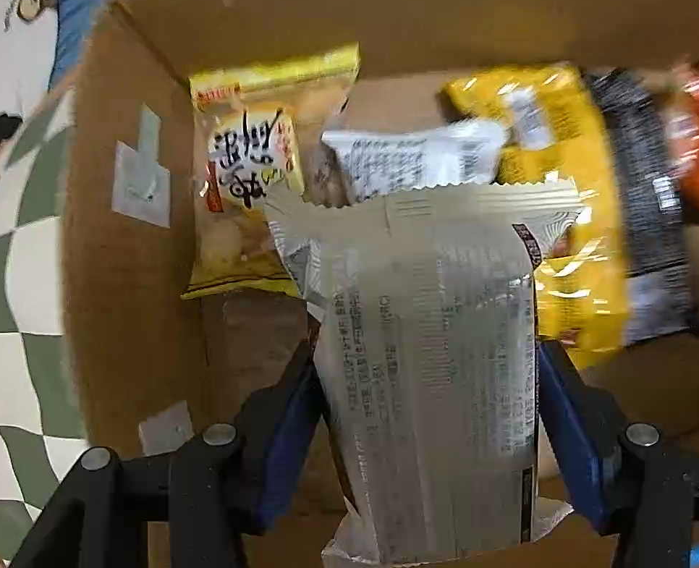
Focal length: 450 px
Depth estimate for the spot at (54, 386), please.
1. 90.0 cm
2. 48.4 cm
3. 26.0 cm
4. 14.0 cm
3
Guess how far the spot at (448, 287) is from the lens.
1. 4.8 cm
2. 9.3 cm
2
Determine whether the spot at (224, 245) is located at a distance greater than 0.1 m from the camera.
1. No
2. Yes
2
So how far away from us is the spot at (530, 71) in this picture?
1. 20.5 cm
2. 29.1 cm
1
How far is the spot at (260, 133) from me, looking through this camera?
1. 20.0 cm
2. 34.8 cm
1
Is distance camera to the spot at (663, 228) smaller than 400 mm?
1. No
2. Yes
2
